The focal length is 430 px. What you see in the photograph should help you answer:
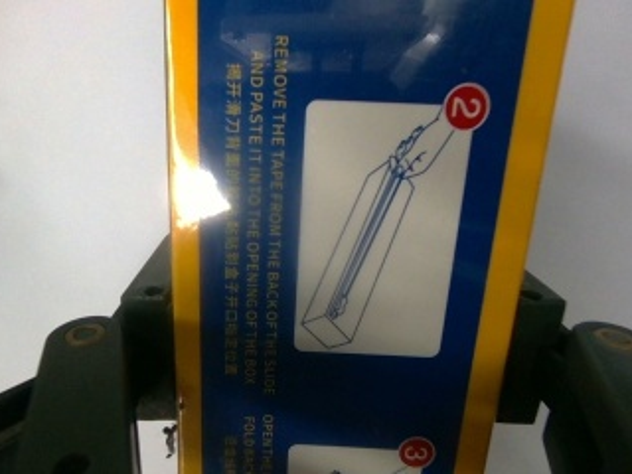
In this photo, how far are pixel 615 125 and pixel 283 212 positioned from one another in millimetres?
170

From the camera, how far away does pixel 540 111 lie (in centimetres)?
6.5

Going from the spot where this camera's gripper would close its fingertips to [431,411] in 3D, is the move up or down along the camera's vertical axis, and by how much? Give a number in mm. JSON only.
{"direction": "down", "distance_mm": 24}

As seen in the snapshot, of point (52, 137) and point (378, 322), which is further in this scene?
point (52, 137)

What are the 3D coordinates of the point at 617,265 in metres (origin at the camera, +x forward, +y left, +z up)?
(0.177, -0.117, -0.011)

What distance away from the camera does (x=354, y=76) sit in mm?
63

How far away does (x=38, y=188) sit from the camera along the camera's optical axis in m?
0.246

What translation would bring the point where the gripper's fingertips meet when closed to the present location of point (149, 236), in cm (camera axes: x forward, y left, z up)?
(11.5, 9.0, 0.7)

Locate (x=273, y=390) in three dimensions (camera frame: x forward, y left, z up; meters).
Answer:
(0.074, 0.008, -0.027)

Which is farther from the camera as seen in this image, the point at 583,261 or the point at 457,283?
the point at 583,261

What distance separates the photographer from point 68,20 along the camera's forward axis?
0.245 meters

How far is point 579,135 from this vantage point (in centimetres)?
18.2

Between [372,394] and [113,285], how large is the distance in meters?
0.199

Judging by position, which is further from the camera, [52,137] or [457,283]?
[52,137]

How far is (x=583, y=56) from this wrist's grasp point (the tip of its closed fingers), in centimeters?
15.1

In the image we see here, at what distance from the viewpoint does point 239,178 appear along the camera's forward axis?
0.066 m

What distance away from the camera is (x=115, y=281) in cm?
23.2

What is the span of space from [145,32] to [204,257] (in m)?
0.216

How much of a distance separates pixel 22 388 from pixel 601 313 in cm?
19.5

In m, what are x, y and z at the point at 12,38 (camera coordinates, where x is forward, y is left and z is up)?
(0.255, 0.193, 0.127)

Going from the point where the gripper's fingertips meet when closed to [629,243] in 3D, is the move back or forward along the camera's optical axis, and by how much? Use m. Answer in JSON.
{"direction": "forward", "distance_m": 0.064}

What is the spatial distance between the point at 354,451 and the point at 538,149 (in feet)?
0.193

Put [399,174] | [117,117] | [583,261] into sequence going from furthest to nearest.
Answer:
[117,117] > [583,261] > [399,174]

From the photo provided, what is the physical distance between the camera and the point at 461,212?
0.068 meters

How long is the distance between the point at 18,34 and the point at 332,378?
11.94 inches

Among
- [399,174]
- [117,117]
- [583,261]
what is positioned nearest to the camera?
[399,174]

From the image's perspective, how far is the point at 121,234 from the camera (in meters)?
0.232
